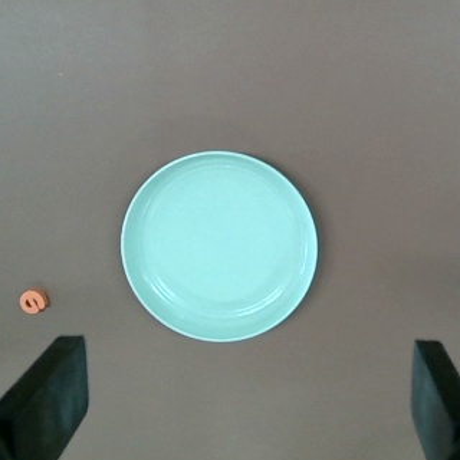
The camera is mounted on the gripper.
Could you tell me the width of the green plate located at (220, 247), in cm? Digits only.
19.9
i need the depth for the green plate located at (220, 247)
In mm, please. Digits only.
581
